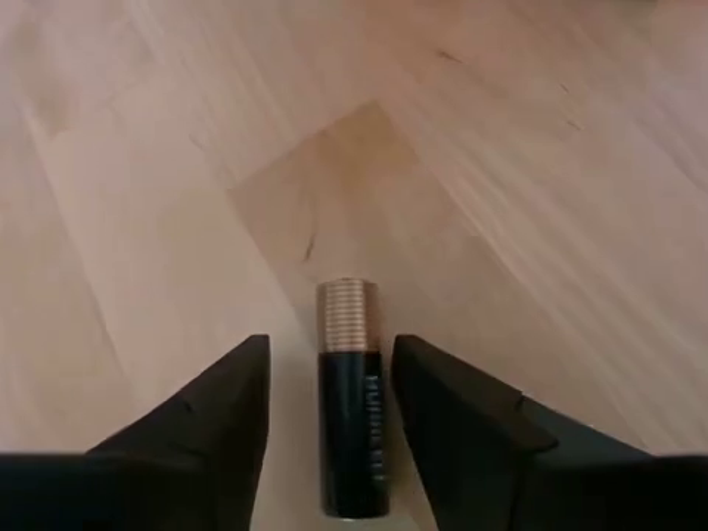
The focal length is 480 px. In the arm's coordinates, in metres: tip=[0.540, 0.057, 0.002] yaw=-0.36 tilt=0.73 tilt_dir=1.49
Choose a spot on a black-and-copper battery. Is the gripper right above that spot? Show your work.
Black-and-copper battery: at (356, 496)
Going straight down, the gripper lands at: (343, 353)
Gap right in the picture ≈ 0.003 m
Gap up in the picture ≈ -0.029 m
Picture right, in the arm's axes = (cos(yaw), sin(yaw)) = (cos(-0.36), sin(-0.36)) = (0.936, -0.352)
Picture up, in the arm's axes = (-sin(yaw), cos(yaw)) = (0.352, 0.936)
Move = gap right × picture right + gap up × picture up = 0.003 × (0.936, -0.352) + (-0.029) × (0.352, 0.936) = (-0.007, -0.028) m
New position = tip + move = (0.540, 0.057) + (-0.007, -0.028) = (0.533, 0.029) m
Length of the move = √((-0.007)² + (-0.028)²) = 0.029 m
Lined up (within 0.02 m)? 0.029 ≥ 0.02, so no
